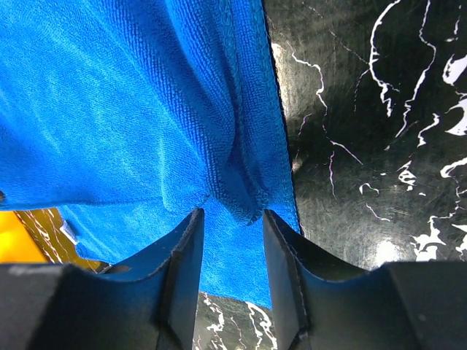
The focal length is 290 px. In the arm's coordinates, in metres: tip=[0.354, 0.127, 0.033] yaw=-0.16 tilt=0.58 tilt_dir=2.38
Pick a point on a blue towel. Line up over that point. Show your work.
Blue towel: at (141, 118)
Where the gripper would land: (238, 209)
Error right in the picture ≈ -0.074 m
Error up in the picture ≈ 0.034 m
Picture right, in the arm's axes = (cos(yaw), sin(yaw)) = (cos(-0.16), sin(-0.16)) = (0.987, -0.159)
Picture up, in the arm's axes = (-sin(yaw), cos(yaw)) = (0.159, 0.987)
Move = error right × picture right + error up × picture up = -0.074 × (0.987, -0.159) + 0.034 × (0.159, 0.987) = (-0.068, 0.045) m
New position = tip + move = (0.354, 0.127) + (-0.068, 0.045) = (0.286, 0.172) m
Distance to move = √((-0.068)² + 0.045²) = 0.082 m
Lined up already (within 0.02 m)? 0.082 ≥ 0.02, so no
